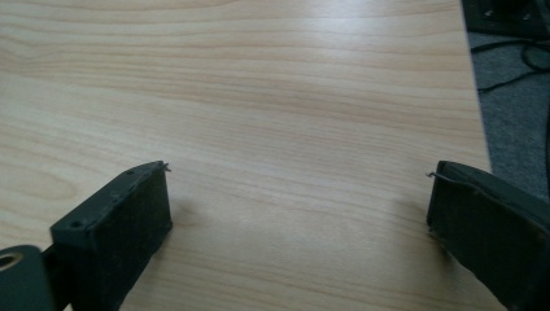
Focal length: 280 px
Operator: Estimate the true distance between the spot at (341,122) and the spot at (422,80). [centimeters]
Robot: About 4.5 cm.
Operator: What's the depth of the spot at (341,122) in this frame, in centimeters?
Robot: Around 11.7 cm.
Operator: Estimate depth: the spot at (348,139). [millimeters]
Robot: About 114 mm from the camera.
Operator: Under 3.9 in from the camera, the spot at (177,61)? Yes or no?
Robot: no
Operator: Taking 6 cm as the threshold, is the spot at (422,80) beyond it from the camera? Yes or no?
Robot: yes
